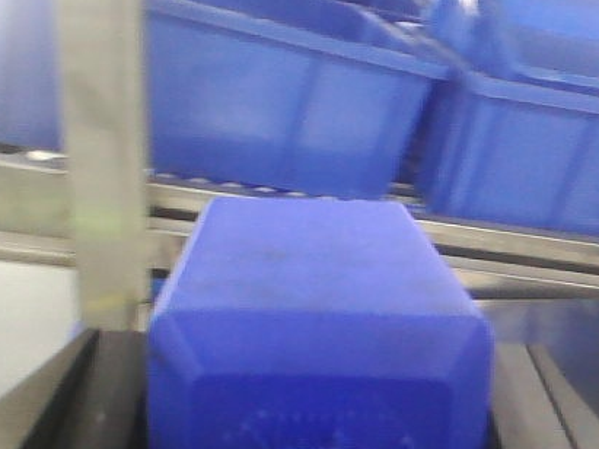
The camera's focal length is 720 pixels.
Q: Find the depth of pixel (x=381, y=215).
A: Around 0.140 meters
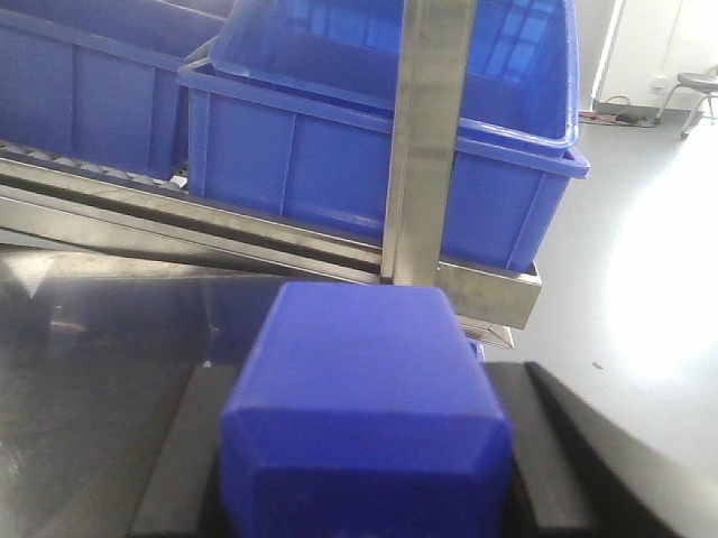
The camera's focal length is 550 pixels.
Q: Find the depth of pixel (x=286, y=453).
A: Around 0.073 meters
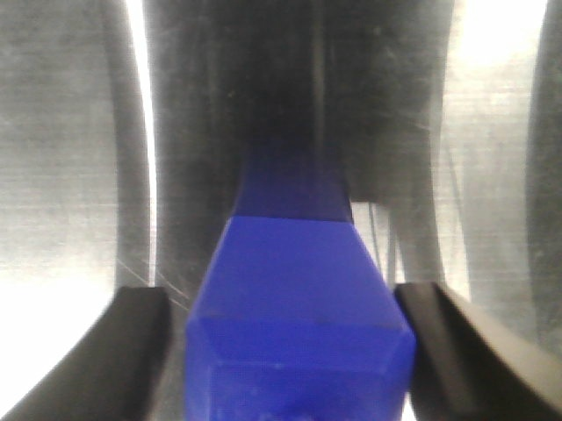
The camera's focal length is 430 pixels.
Q: Find the depth of pixel (x=384, y=180).
A: Around 0.152 meters
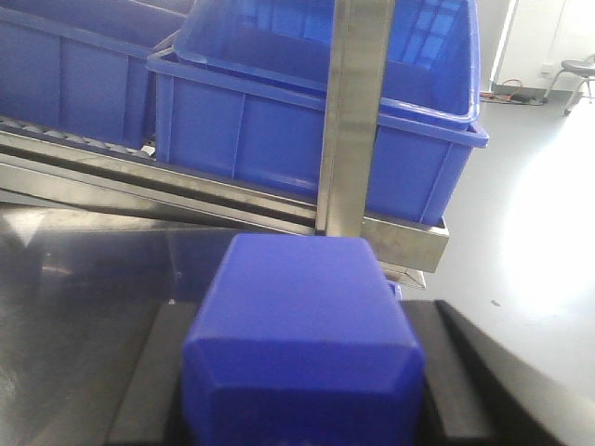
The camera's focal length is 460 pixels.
Q: Find the depth of pixel (x=556, y=275).
A: Around 1.925 meters
